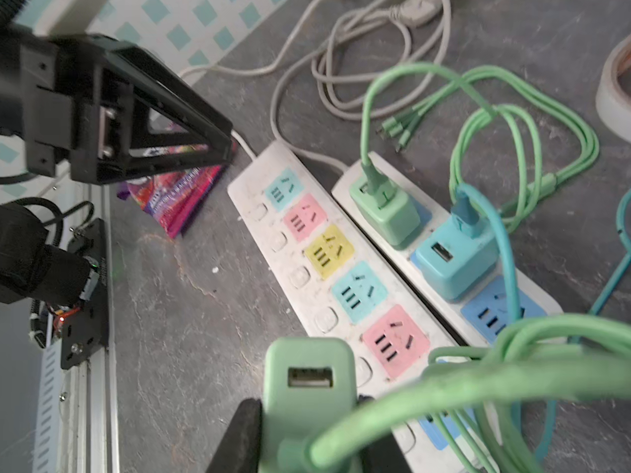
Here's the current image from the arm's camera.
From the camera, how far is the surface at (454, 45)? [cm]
Somewhere near 34.3 cm.
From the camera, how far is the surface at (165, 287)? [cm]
Somewhere near 39.1 cm.
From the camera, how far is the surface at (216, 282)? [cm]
Somewhere near 35.9 cm.
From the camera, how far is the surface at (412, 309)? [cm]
Somewhere near 23.0 cm.
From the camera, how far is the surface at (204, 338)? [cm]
Somewhere near 33.6 cm.
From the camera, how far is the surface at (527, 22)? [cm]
Somewhere near 31.5 cm.
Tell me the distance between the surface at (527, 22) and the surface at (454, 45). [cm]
6.3 cm
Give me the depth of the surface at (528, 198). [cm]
Estimated at 23.6 cm.
